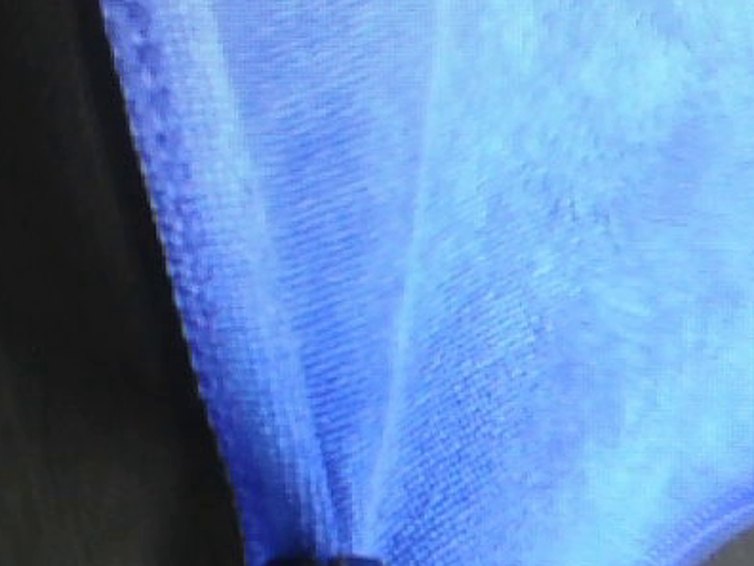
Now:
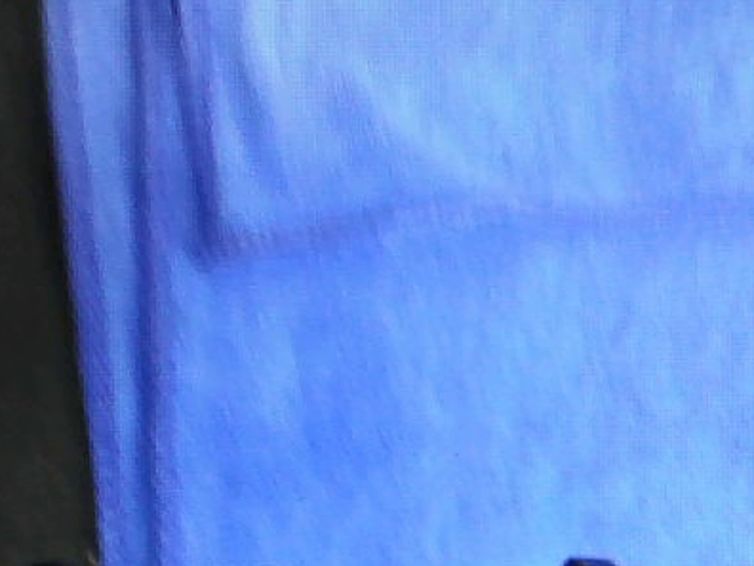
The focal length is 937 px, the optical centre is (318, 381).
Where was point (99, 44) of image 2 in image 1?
out of view
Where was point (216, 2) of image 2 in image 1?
out of view
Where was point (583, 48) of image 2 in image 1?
out of view
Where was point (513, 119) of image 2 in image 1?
out of view
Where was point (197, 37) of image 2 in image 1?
out of view
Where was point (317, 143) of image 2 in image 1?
out of view
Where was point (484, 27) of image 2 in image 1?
out of view
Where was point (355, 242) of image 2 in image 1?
out of view
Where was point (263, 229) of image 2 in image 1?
out of view
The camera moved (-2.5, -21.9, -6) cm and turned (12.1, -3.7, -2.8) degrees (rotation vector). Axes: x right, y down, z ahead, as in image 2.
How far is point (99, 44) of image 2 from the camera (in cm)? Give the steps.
Same point in image 1: out of view, so can't triangulate
Depth ≈ 16.7 cm
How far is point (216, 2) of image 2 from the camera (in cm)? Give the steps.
Same point in image 1: out of view, so can't triangulate
Depth ≈ 17.6 cm
